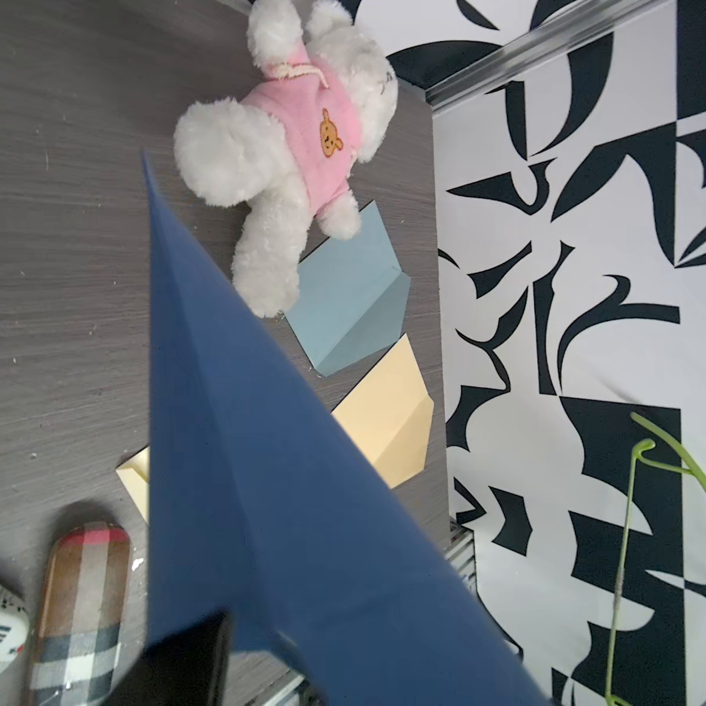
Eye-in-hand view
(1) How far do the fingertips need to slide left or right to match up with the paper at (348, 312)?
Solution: right: 68 millimetres
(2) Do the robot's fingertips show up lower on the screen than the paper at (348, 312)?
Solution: yes
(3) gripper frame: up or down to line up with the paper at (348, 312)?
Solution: down
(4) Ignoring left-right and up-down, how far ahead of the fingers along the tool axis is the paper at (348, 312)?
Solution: 424 millimetres
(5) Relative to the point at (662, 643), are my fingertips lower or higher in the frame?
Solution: higher
